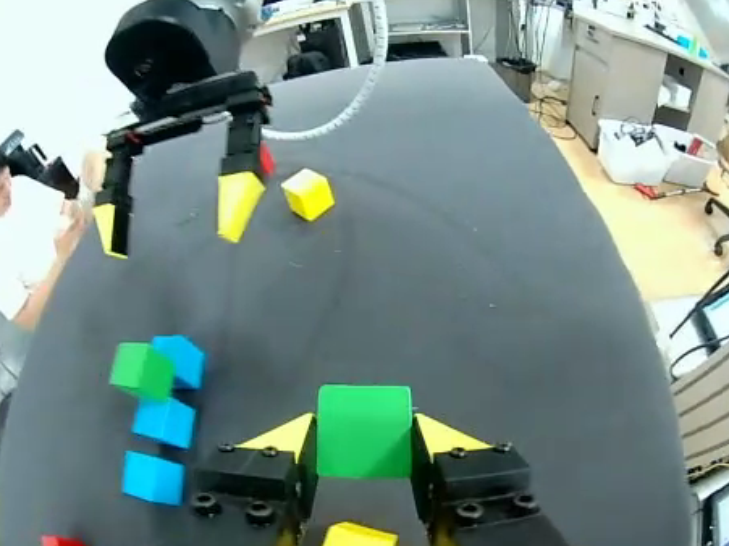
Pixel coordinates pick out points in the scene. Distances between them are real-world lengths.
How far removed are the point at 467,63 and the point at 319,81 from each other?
0.273m

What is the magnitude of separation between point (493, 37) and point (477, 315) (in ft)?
9.438

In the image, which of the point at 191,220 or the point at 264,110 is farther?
the point at 191,220

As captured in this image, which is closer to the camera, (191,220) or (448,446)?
(448,446)

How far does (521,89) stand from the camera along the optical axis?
1.867 m

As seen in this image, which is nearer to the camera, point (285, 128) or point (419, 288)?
point (419, 288)

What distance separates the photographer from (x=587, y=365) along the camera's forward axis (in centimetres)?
18.3

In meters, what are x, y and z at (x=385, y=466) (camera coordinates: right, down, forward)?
(0.007, 0.061, 0.095)

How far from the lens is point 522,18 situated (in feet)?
5.721

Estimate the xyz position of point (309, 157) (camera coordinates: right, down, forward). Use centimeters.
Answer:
(-6.4, -13.5, 37.8)

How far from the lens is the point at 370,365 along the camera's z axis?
213 mm

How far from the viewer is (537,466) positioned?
154 mm

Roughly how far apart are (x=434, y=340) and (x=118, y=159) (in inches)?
10.37

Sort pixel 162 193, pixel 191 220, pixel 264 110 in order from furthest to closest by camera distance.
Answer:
pixel 162 193 → pixel 191 220 → pixel 264 110

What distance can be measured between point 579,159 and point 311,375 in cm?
188.2

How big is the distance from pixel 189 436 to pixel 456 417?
0.180 metres

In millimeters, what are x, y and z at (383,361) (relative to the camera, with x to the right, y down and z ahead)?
(13, 57, 214)

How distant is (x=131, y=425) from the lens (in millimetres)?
208

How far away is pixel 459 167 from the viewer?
1.059 ft

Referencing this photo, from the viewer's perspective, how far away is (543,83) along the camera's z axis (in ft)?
6.875

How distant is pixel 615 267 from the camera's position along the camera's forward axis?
0.223 metres

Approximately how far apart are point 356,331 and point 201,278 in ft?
0.528

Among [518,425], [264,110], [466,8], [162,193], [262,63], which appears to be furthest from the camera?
[262,63]
